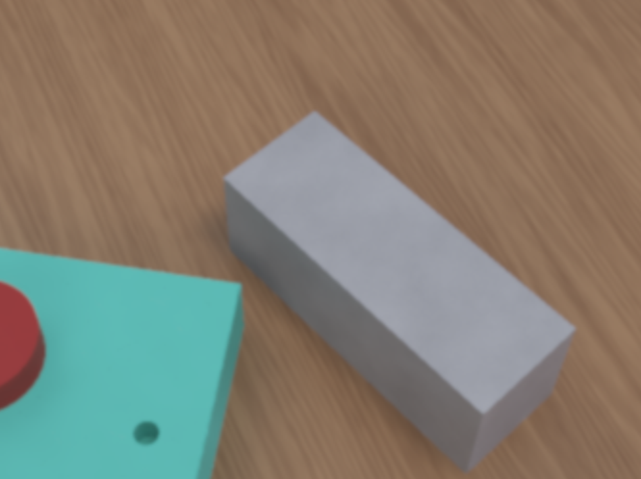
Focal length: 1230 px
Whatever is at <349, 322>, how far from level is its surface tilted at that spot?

90 degrees

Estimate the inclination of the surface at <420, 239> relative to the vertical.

90 degrees

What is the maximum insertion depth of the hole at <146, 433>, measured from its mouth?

0.013 m

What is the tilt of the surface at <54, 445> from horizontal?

0 degrees

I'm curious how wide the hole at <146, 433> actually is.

0.009 m

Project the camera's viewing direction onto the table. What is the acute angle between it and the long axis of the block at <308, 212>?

45 degrees

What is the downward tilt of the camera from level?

57 degrees

